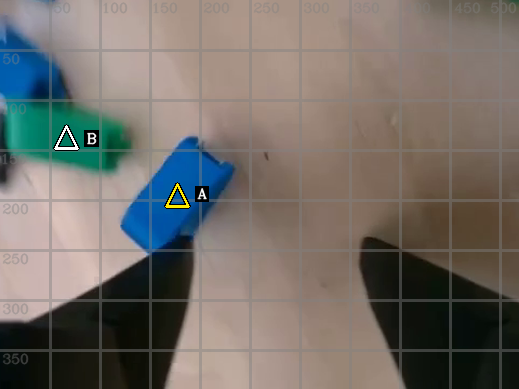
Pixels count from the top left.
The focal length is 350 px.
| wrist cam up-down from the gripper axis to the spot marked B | 1.3 in up |
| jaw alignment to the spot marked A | 1.2 in to the left; 0.8 in up |
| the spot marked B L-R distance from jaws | 2.8 in to the left |
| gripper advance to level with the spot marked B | 0.7 in |
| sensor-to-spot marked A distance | 4.1 in |
